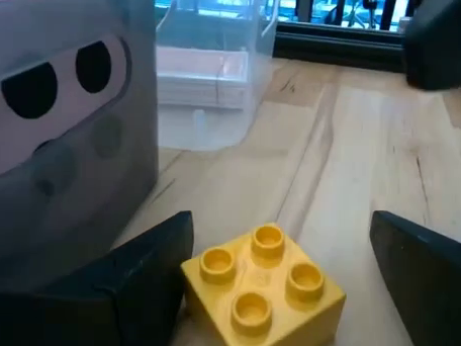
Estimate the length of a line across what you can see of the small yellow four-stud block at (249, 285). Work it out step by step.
True size: about 3.8 cm
Opposite edges: (187, 285), (338, 285)
Size in the image = 338 - 187 = 151 px
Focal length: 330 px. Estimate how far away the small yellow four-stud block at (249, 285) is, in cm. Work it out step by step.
Depth = focal length * true size / size in the image = 330 * 3.8 / 151 = 8.3 cm
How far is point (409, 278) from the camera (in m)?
0.084
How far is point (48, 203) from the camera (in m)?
0.089
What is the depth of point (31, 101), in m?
0.082
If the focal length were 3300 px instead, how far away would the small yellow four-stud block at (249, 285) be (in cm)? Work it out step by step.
Depth = focal length * true size / size in the image = 3300 * 3.8 / 151 = 83.0 cm
